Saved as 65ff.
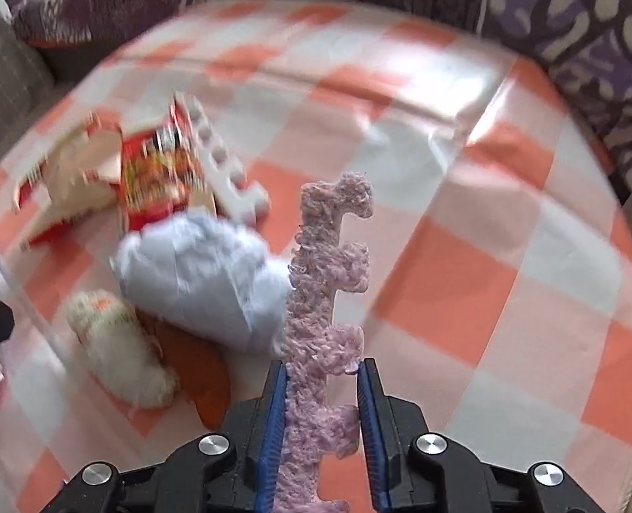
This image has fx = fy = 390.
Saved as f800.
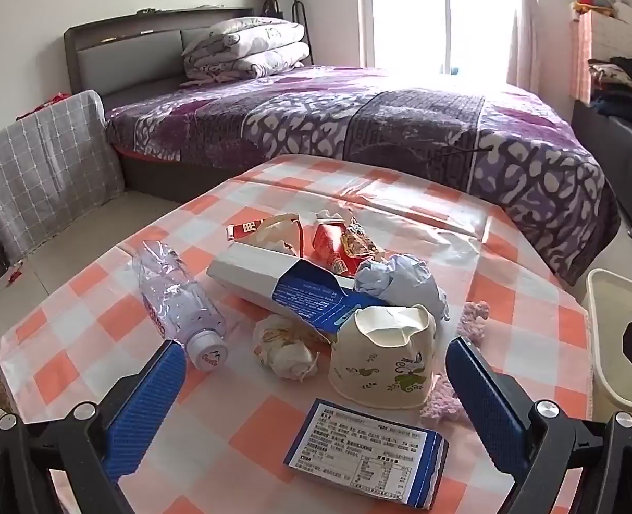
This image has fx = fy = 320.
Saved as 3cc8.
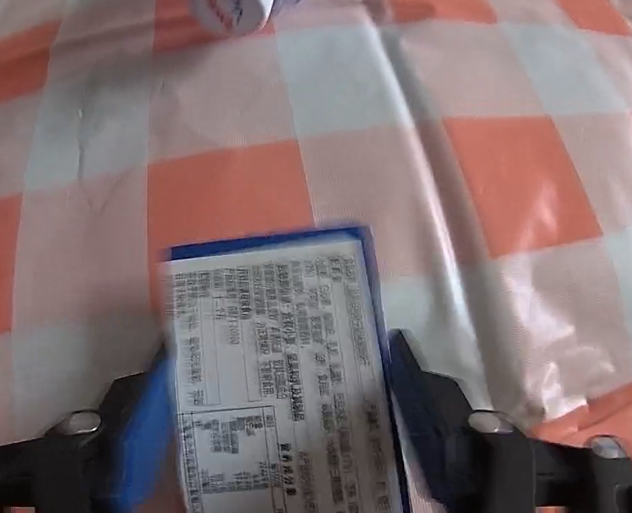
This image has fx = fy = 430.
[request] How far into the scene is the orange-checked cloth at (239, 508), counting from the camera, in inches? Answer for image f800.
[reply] ~6.4 inches
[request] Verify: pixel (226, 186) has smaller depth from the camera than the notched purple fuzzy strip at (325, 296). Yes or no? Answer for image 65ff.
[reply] no
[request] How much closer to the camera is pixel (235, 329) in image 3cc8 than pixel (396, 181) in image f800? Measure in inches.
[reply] 17.0 inches
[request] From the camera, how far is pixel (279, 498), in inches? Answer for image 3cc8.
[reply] ~3.4 inches
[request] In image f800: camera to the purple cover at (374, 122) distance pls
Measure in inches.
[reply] ~23.7 inches
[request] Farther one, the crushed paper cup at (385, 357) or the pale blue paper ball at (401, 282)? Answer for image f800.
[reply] the pale blue paper ball
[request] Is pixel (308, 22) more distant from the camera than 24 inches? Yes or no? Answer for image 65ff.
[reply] no
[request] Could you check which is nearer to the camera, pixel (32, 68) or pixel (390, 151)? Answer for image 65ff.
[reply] pixel (390, 151)
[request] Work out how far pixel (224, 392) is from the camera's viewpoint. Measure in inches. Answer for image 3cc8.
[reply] ~3.8 inches
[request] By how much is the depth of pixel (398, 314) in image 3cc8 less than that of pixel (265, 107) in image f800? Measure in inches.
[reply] 24.9 inches
